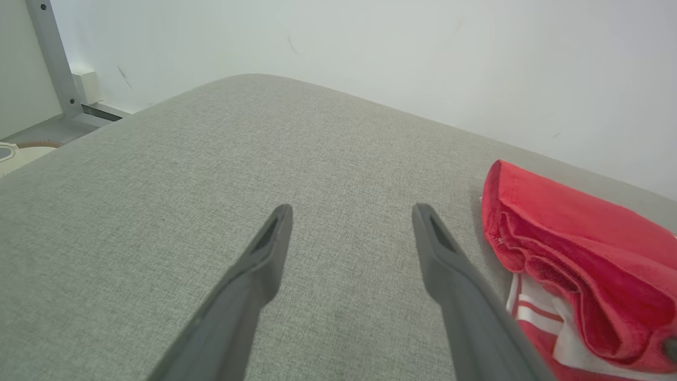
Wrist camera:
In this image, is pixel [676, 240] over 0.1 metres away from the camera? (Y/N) Y
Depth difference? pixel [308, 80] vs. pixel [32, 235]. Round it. 0.48 metres
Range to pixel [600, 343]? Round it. 0.15 metres
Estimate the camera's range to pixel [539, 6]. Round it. 0.50 metres
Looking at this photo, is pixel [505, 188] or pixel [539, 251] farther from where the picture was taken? Pixel [505, 188]
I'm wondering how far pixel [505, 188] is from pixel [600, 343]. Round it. 0.12 metres
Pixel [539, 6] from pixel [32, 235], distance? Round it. 0.73 metres
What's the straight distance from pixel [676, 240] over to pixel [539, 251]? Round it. 0.13 metres
